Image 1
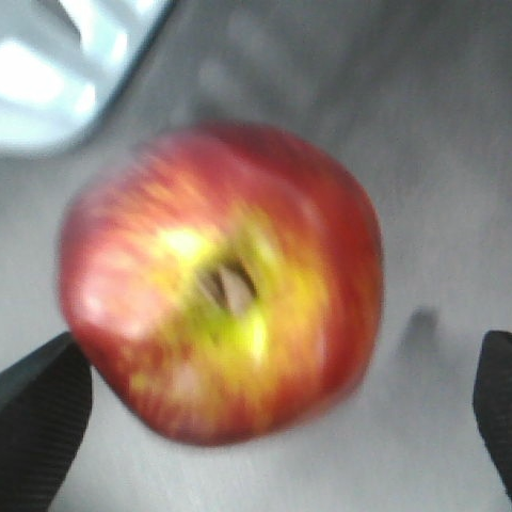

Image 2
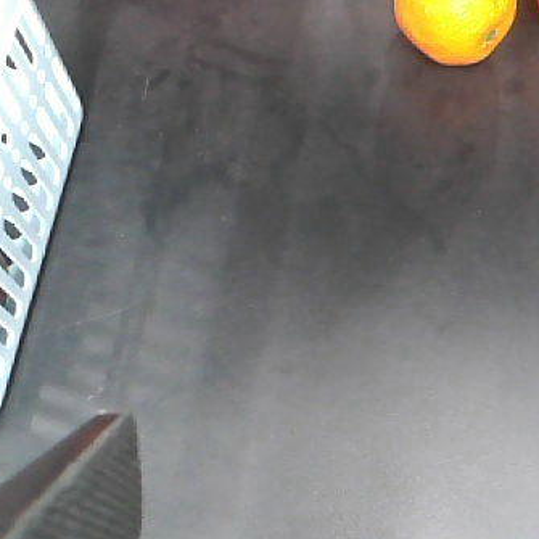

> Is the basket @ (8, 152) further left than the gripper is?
Yes.
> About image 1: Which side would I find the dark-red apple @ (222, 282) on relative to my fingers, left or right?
Left.
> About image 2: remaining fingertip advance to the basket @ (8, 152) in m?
0.293 m.
